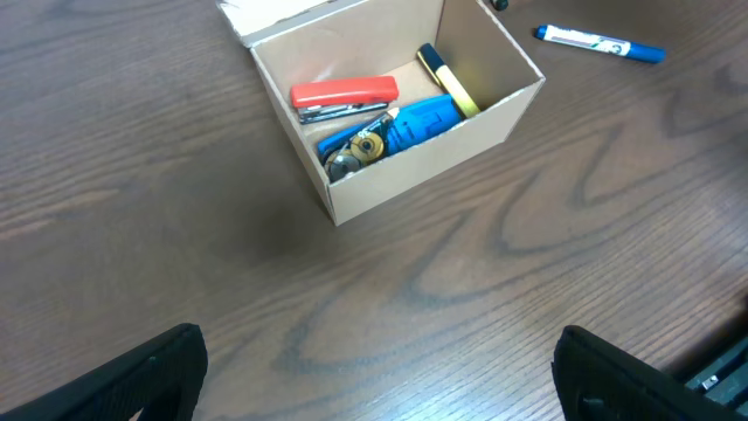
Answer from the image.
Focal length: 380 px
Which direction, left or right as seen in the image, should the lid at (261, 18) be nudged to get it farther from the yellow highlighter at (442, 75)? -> left
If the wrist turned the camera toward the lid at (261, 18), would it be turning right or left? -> left
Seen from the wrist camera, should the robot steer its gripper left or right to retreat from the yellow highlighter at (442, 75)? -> left
